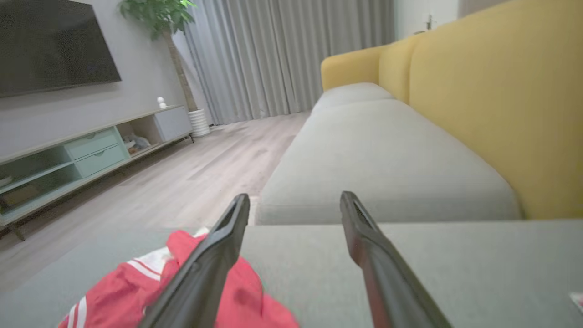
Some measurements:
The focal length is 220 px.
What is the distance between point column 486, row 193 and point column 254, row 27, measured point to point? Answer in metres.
About 3.59 m, straight-line.
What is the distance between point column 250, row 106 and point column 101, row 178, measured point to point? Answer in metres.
About 2.24 m, straight-line.
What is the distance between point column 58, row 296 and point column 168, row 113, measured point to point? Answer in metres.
About 2.59 m, straight-line.
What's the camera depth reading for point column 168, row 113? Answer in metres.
2.49 m or so.
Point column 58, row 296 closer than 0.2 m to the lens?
no
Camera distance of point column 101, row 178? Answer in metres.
It's 2.20 m away.
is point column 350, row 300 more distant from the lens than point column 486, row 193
no
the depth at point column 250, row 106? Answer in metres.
Looks like 3.63 m.
